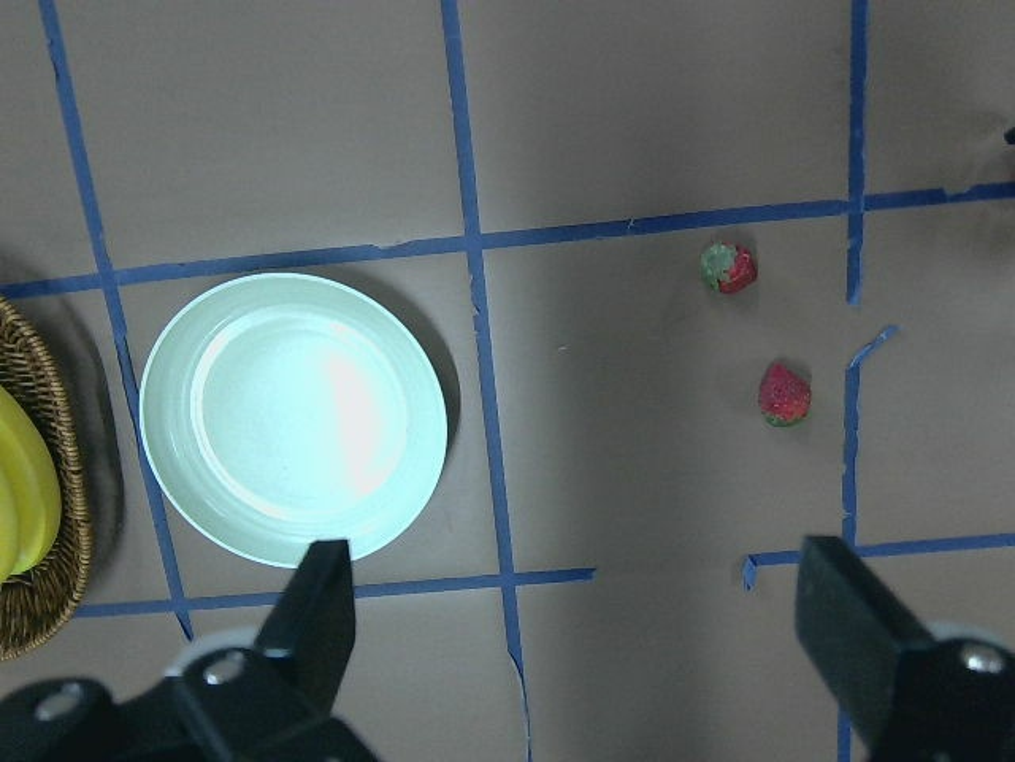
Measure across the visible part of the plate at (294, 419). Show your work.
Actual size ≈ 19.7 cm
Edge pixels: (141, 437), (443, 399)
Size in the image = √((443 − 141)² + (437 − 399)²) = 304 px
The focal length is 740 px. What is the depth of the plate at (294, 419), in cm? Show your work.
Distance = focal length × actual size / size in the image = 740 × 19.7 / 304 = 48.0 cm
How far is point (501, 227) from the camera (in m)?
0.466
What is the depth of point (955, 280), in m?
0.470
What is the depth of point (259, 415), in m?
0.490
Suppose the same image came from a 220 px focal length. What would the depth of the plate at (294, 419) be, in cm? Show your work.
Distance = focal length × actual size / size in the image = 220 × 19.7 / 304 = 14.3 cm
